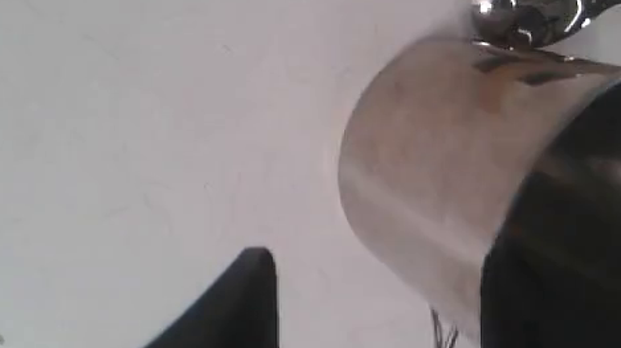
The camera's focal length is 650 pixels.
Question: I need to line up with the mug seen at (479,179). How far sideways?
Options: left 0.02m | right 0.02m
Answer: right 0.02m

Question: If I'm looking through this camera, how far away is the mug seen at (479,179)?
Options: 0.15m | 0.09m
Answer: 0.15m

